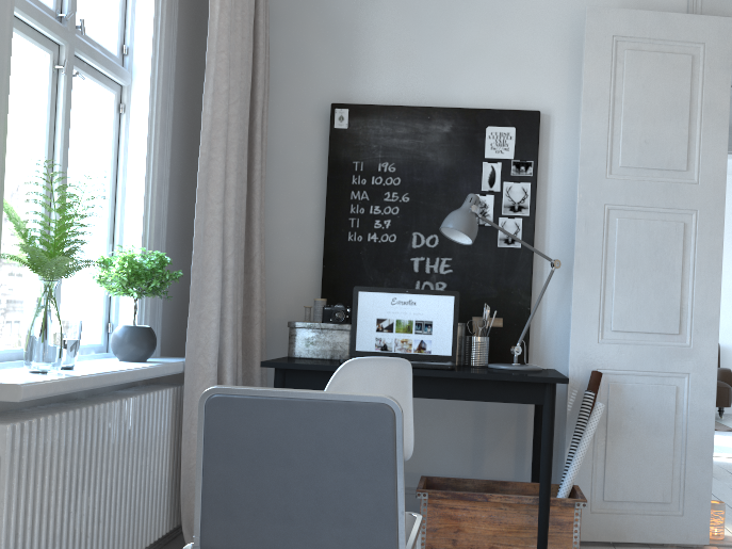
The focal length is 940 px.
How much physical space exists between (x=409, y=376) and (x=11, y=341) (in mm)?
1229

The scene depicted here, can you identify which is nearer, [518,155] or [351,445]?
[351,445]

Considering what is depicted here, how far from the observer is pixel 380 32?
4.39 metres

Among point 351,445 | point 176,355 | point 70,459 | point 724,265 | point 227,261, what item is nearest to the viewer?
point 351,445

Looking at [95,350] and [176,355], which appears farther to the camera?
[176,355]

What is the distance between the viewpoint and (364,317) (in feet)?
13.0

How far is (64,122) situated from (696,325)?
2.70m

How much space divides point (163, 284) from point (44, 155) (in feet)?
2.02

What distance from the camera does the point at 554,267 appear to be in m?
4.06

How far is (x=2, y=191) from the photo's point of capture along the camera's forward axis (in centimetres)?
250

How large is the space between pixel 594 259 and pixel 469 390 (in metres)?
0.94

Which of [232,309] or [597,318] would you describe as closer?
[232,309]

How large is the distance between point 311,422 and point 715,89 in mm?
2958

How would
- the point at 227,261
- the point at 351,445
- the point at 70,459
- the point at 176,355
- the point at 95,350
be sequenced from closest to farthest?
the point at 351,445 → the point at 70,459 → the point at 95,350 → the point at 227,261 → the point at 176,355

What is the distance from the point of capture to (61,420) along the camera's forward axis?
261 centimetres

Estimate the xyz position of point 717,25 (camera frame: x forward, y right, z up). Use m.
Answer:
(4.13, 1.55, 1.10)

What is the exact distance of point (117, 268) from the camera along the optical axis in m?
3.37

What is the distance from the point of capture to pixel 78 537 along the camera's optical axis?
8.94 feet

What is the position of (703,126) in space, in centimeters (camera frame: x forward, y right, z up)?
(411, 149, 65)

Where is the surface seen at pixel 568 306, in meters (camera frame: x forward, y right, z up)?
(4.23, 0.92, -0.14)

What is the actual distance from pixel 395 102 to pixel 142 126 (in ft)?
4.18

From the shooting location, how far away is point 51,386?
2424 mm

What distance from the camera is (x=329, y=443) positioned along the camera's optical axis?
76.2 inches
